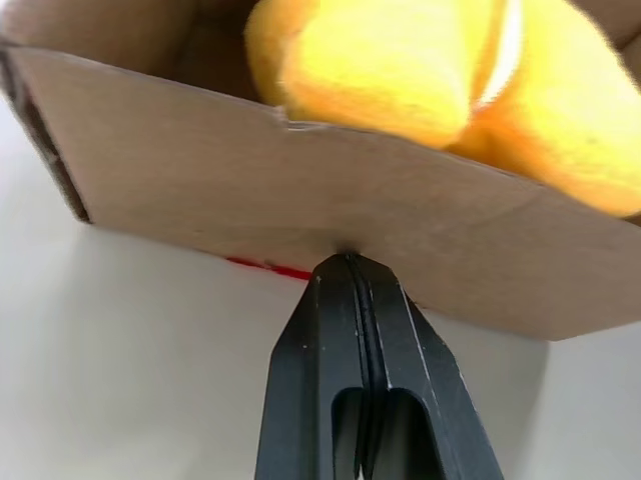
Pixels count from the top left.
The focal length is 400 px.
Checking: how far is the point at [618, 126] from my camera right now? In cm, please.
Roughly 8.1 cm.
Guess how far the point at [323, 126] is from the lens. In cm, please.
Estimated at 5.8 cm.
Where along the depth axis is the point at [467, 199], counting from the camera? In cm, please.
Roughly 7.0 cm from the viewpoint.
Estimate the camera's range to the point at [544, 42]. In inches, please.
About 3.5 in from the camera.
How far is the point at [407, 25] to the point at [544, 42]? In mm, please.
~40 mm
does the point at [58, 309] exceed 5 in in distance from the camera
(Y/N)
N.
